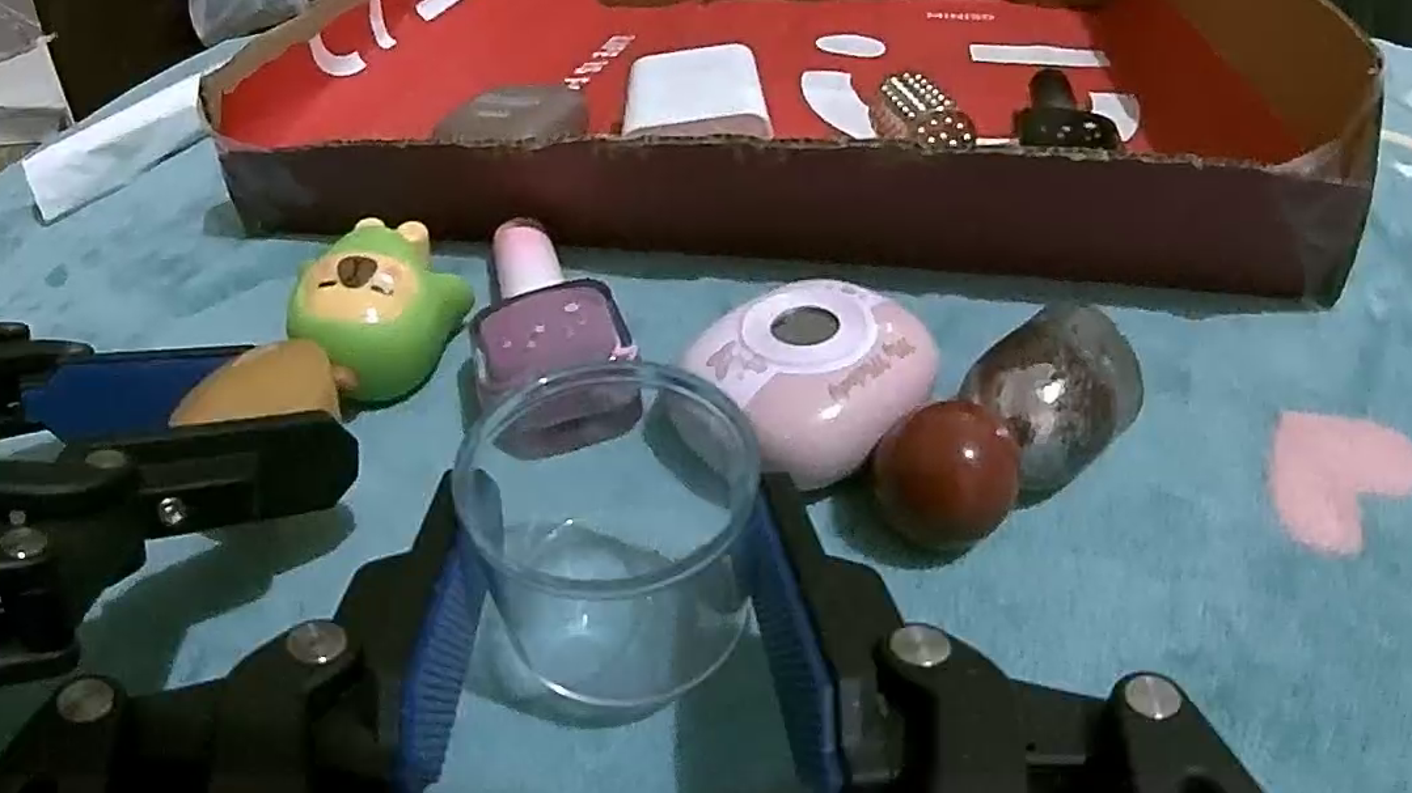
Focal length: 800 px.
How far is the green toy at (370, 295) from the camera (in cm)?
19.1
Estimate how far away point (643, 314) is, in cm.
20.1
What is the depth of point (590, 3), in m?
0.438
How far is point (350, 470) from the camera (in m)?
0.137
